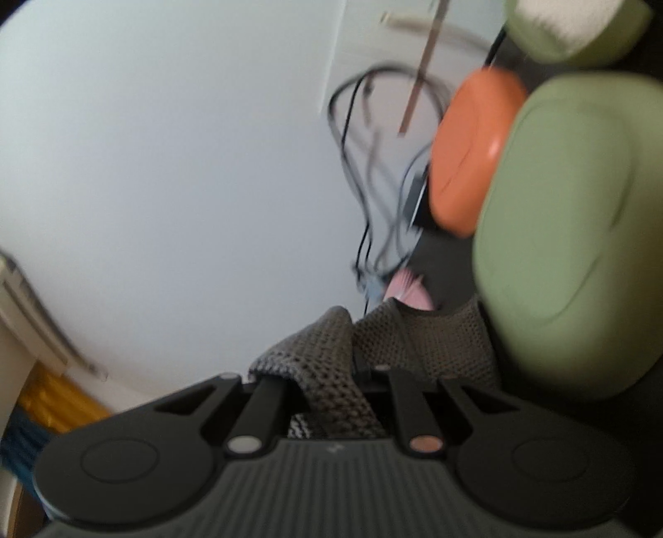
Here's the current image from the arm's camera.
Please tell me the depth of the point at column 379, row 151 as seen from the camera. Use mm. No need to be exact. 349
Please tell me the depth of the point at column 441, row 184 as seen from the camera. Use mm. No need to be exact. 249
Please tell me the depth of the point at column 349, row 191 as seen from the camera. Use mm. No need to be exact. 395
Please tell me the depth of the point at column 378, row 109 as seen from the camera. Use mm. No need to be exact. 309
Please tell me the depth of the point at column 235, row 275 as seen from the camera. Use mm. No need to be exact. 545
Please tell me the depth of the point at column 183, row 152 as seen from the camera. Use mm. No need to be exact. 380
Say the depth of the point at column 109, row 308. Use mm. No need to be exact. 737
